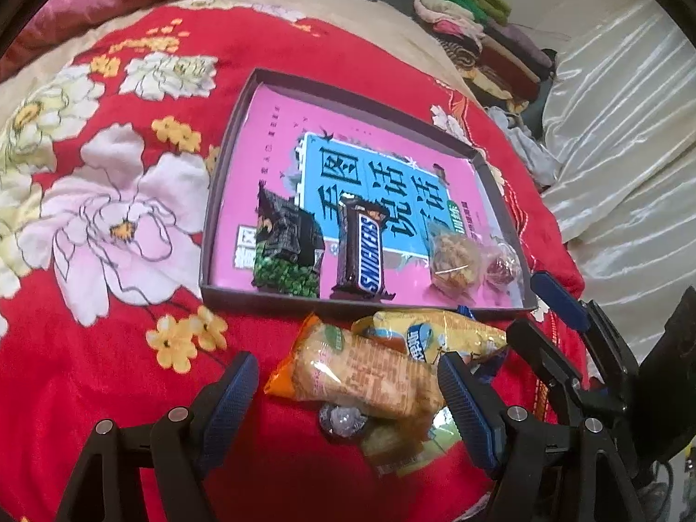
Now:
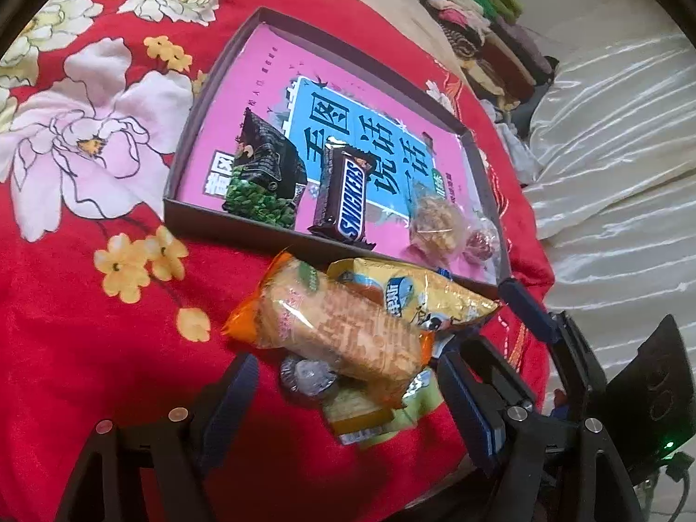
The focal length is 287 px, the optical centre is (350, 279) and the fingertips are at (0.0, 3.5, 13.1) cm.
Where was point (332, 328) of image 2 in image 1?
[358, 381]
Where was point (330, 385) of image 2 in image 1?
[362, 426]
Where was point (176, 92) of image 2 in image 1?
[192, 173]
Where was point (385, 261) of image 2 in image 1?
[404, 311]
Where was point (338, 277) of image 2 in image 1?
[362, 332]
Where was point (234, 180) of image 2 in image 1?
[258, 259]
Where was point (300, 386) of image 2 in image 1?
[336, 429]
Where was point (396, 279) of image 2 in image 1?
[415, 326]
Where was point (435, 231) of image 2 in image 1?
[452, 269]
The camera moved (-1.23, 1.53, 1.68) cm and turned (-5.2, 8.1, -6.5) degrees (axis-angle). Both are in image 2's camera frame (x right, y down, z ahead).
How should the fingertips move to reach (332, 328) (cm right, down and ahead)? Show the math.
Match in image 1: (358, 381)
Lens distortion: small
Corrected for the turn = (358, 381) rotated by (5.2, -8.1, 6.5) degrees = (308, 351)
Disparity in x = 308 - 332 = -24 px
Pixels from centre = 308 - 350 = -42 px
Depth = (focal length * move right - pixels from centre * move ahead) / disparity = (287 * (-1.23) - (-42) * 1.68) / (-24) = (-353.01 - (-70.56)) / (-24) = -282.45 / (-24) = 11.8 cm
Right of the camera = (x - centre x) * depth / focal length = (332 - 350) * 11.8 / 287 = -0.7 cm
Down from the camera = (y - centre y) * depth / focal length = (328 - 279) * 11.8 / 287 = 2.0 cm
From the fingertips = (right, down, depth) - fingertips = (-0.7, 2.0, 11.8) - (0.0, 3.5, 13.1) = (-0.7, -1.5, -1.3) cm
Would closing now pinch that exact spot? maybe
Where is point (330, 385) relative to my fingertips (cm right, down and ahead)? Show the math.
Match in image 1: (362, 426)
Lens distortion: large, but it mostly cancels out here
Corrected for the turn = (362, 426) rotated by (5.2, -8.1, 6.5) degrees = (307, 394)
Disparity in x = 307 - 330 = -23 px
Pixels from centre = 307 - 350 = -43 px
Depth = (focal length * move right - pixels from centre * move ahead) / disparity = (287 * (-1.23) - (-43) * 1.68) / (-23) = (-353.01 - (-72.24)) / (-23) = -280.77 / (-23) = 12.2 cm
Right of the camera ≈ -0.9 cm
Down from the camera ≈ 4.7 cm
From the fingertips = (right, down, depth) - fingertips = (-0.9, 4.7, 12.2) - (0.0, 3.5, 13.1) = (-0.9, 1.2, -0.9) cm
Would closing now pinch that exact spot? yes
